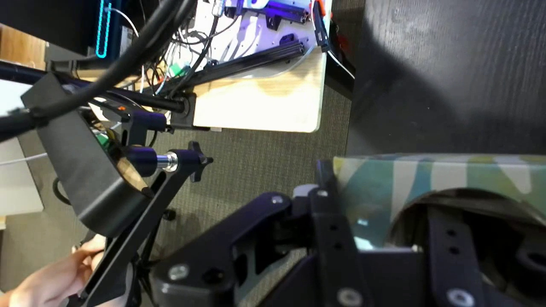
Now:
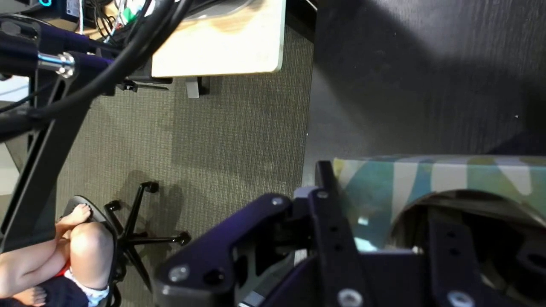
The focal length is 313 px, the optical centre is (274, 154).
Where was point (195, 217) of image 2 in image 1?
hidden
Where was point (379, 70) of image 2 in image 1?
[412, 139]
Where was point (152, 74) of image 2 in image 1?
[194, 123]
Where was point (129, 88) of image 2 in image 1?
[167, 130]
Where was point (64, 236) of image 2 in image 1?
[84, 262]
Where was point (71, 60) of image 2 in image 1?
[174, 157]
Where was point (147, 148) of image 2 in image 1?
hidden
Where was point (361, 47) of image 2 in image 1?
[396, 116]
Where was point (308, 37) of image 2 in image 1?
[335, 89]
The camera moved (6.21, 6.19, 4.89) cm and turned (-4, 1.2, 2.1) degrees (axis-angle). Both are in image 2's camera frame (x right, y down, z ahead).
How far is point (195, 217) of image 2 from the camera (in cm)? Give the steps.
Same point in image 1: hidden, so can't triangulate
Depth by eye ≈ 172.2 cm
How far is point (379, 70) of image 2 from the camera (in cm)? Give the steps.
Same point in image 1: (412, 139)
Lens distortion: small
With the camera's turn undone = (412, 139) rotated by (4, -1.2, -2.1) degrees = (404, 112)
Parallax in y = 112 − 70 = 42 px
Pixels from centre = 112 − 154 = -42 px
Depth = (focal length × move down − pixels from centre × move ahead) / parallax = (313 × 6.19 − (-42) × 4.89) / 42 = (1937.47 − (-205.38)) / 42 = 2142.85 / 42 = 51.0 cm
